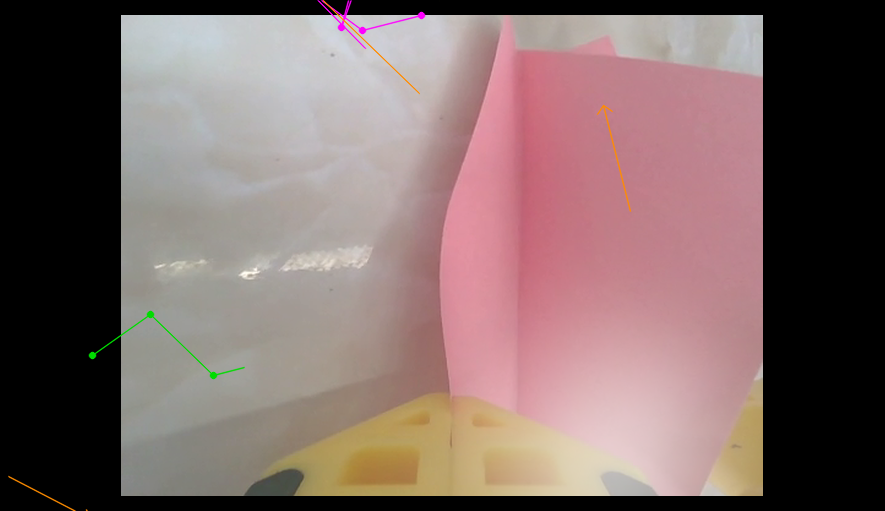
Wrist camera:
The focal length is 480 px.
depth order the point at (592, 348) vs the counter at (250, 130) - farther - The point at (592, 348).
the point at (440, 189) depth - 0.109 m.
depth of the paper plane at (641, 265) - 0.099 m.
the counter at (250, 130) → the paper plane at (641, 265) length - 0.080 m.
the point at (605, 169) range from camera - 0.101 m.
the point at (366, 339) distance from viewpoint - 0.098 m.
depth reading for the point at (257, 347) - 0.084 m.
